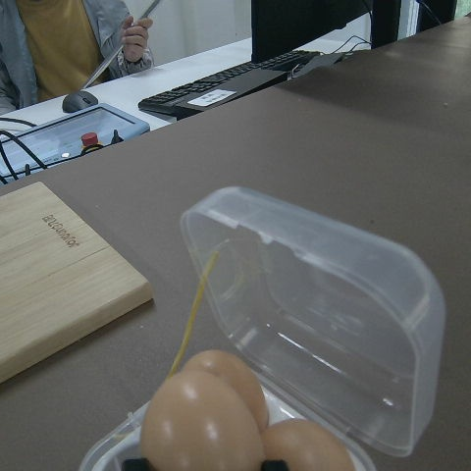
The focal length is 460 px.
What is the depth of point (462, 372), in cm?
25.1
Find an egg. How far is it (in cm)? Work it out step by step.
Position in the image: (199, 427)
Endpoints: (143, 420), (254, 420)
Apparent size = 254 - 143 = 111 px
Physical size: about 3.7 cm
Depth = focal length * physical size / apparent size = 460 * 3.7 / 111 = 15.3 cm
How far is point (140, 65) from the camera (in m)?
1.321
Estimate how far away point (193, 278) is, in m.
0.354
